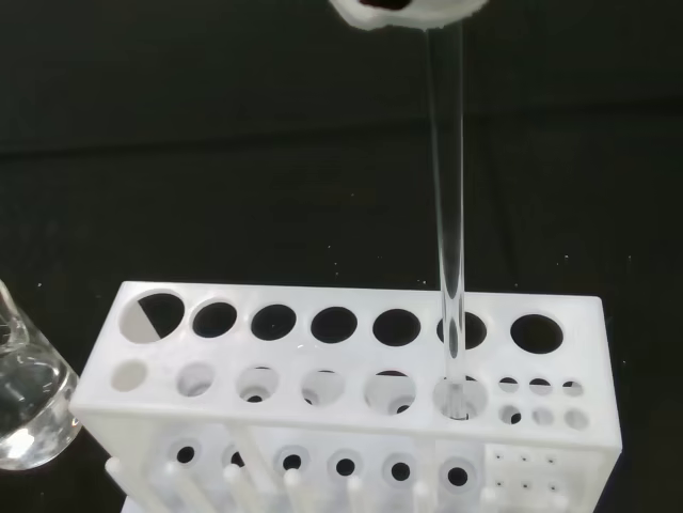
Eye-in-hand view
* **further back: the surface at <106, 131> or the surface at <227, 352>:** the surface at <106, 131>
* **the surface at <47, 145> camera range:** 22 inches
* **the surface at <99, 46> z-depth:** 26 inches
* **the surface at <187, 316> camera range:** 12 inches
